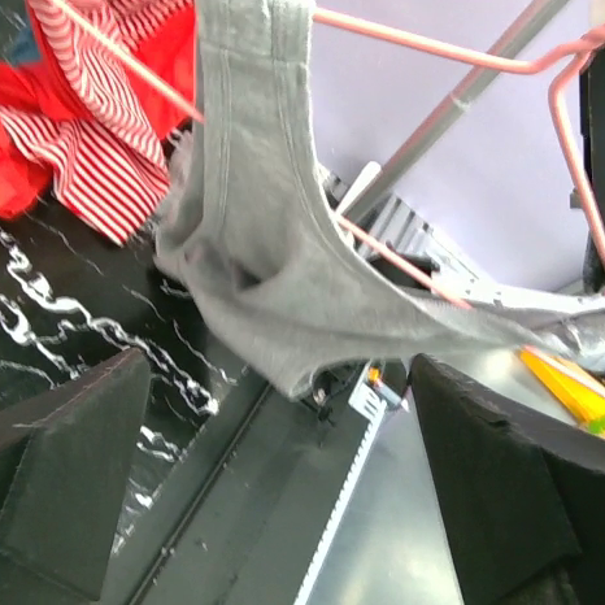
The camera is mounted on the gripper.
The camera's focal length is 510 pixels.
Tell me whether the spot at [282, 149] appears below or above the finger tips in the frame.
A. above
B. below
A
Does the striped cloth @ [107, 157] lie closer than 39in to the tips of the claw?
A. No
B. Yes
B
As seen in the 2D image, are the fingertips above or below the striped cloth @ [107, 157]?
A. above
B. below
B
